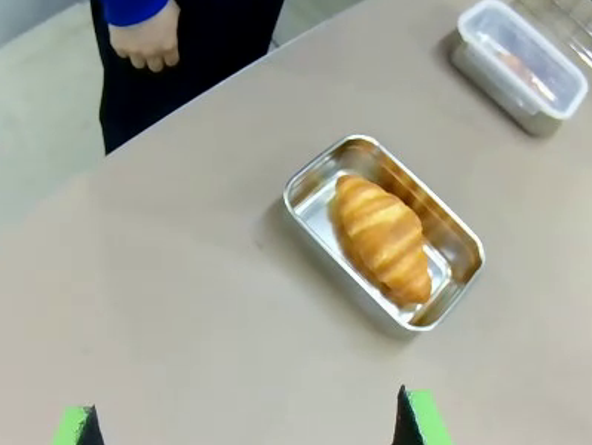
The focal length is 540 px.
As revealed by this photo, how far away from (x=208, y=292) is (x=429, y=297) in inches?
8.56

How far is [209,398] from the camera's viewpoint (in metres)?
0.44

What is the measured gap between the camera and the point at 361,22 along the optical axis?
68.8 cm

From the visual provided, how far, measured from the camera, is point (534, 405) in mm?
509

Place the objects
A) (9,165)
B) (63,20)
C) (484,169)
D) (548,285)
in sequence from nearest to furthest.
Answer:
(548,285) < (484,169) < (9,165) < (63,20)

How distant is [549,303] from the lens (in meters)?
0.57

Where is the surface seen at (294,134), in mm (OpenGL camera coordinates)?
(-1, 96, -580)

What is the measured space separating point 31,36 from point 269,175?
1563mm

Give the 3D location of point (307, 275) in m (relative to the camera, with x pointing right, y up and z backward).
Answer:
(0.012, -0.050, -0.511)

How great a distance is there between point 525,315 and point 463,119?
253mm

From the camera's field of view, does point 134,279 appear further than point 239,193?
No

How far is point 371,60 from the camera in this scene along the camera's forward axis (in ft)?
2.17

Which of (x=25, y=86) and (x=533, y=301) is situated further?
(x=25, y=86)

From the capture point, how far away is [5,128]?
1496 mm

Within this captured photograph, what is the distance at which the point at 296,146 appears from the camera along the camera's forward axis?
0.57m

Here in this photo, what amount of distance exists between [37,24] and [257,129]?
1.56 meters

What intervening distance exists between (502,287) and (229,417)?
323 millimetres

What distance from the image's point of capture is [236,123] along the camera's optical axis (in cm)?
56.9

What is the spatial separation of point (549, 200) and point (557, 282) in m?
0.11

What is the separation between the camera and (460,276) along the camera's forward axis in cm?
52.9

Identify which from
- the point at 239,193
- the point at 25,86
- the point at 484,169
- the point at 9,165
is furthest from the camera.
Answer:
the point at 25,86

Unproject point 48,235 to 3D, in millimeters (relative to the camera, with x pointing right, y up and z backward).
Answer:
(-231, -10, -468)
